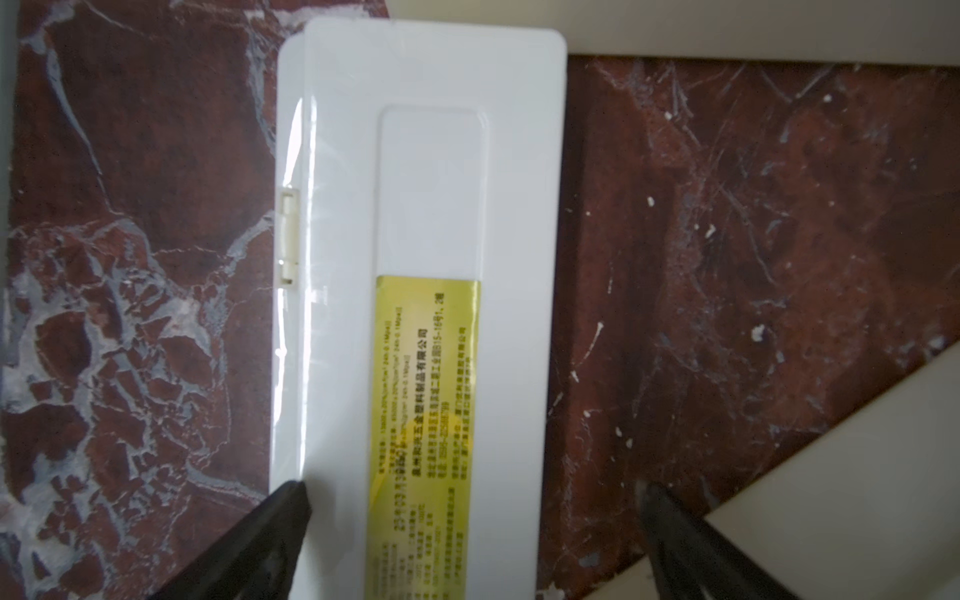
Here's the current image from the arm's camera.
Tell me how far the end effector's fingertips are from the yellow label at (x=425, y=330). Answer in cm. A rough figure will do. roughly 5 centimeters
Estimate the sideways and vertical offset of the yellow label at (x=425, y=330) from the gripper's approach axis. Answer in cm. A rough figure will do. left by 1 centimeter, up by 4 centimeters
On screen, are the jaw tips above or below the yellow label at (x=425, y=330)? below
